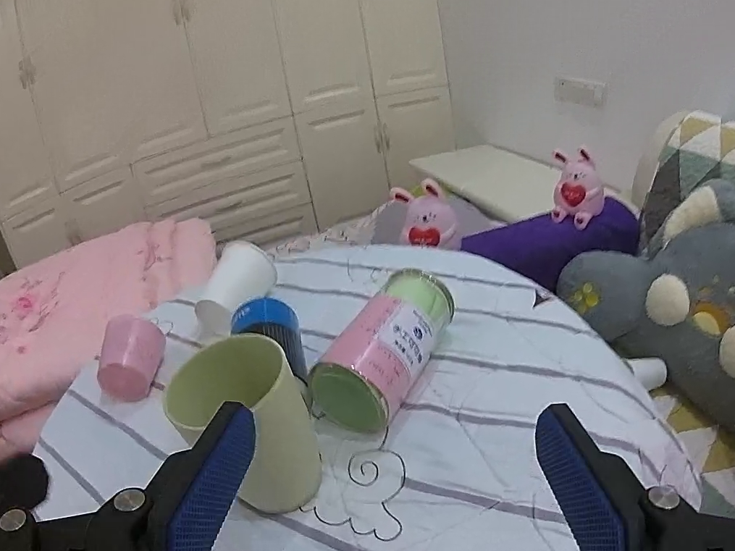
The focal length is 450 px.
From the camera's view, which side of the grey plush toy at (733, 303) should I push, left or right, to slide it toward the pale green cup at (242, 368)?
right

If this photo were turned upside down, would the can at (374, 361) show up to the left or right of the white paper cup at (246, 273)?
left

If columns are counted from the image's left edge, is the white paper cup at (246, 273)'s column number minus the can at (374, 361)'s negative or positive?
negative

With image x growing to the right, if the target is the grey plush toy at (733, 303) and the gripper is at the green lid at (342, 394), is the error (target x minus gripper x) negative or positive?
positive

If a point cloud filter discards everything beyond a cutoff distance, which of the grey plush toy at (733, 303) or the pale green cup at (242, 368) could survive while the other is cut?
the pale green cup

